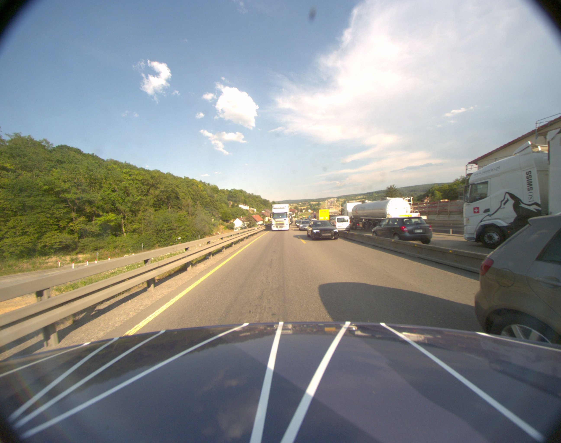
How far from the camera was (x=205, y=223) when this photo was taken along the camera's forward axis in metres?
75.3

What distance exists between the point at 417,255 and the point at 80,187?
6820 centimetres

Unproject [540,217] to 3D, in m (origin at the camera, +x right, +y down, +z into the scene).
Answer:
(9.19, -0.23, 6.99)

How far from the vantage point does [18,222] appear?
39649mm

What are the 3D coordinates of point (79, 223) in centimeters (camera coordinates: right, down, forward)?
(-4843, -12, 4719)

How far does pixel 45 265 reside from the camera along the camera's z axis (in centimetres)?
4209

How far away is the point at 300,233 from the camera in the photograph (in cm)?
2382

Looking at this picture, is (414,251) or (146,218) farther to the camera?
(146,218)

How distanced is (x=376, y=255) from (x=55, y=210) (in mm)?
66967

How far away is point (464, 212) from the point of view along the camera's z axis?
9312mm

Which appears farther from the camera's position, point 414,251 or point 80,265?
point 80,265

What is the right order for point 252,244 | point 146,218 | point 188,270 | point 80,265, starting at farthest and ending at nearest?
point 146,218, point 80,265, point 252,244, point 188,270

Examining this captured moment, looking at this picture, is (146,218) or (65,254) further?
(146,218)

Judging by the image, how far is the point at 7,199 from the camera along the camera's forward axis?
128 feet

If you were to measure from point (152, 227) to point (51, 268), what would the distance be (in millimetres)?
21602

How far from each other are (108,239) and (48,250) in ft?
35.5

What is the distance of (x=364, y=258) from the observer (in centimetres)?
791

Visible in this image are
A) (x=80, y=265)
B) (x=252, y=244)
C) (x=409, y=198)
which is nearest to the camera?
(x=252, y=244)

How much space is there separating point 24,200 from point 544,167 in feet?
228

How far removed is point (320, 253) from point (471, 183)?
296 inches

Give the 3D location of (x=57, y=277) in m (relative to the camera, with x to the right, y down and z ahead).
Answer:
(-33.74, 8.13, 29.68)

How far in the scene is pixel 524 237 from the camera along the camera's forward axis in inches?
72.4

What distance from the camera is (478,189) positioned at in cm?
874
